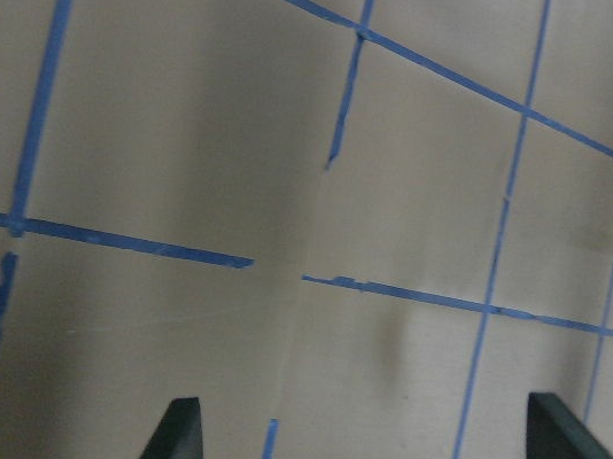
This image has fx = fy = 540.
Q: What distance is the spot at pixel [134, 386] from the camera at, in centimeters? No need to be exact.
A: 44
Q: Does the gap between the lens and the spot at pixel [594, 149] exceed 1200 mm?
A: No.
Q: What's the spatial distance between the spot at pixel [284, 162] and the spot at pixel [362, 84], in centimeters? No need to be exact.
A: 11
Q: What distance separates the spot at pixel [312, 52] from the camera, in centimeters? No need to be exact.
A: 47
